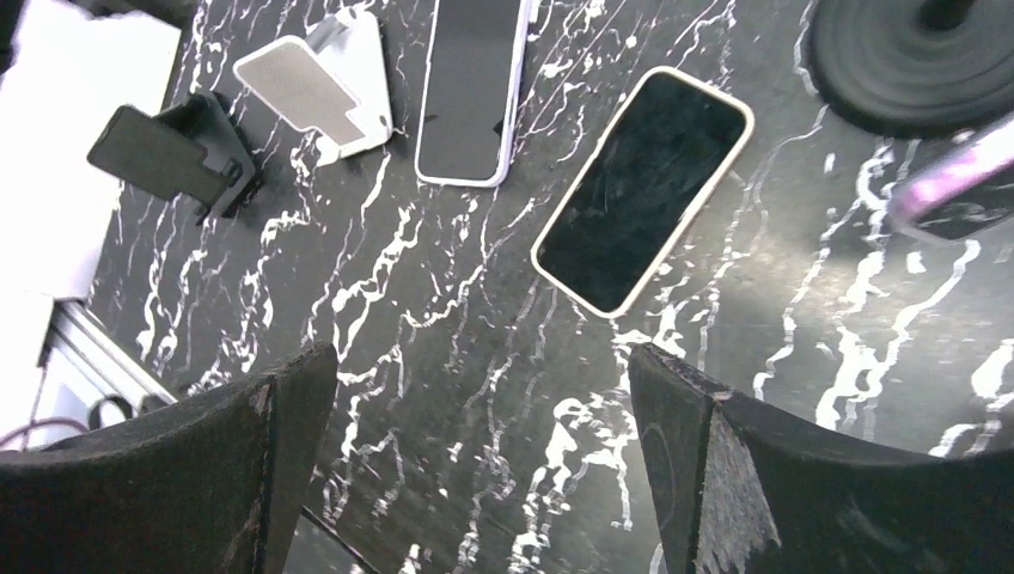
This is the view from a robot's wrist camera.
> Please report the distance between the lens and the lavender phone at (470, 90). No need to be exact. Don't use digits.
Thirty-seven centimetres
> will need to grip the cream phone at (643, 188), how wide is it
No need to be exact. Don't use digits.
Eight centimetres
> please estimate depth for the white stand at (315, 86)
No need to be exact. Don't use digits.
Thirty-seven centimetres
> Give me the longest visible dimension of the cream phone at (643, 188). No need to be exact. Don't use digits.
Fifteen centimetres
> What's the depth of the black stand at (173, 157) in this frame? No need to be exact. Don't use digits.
Forty-three centimetres
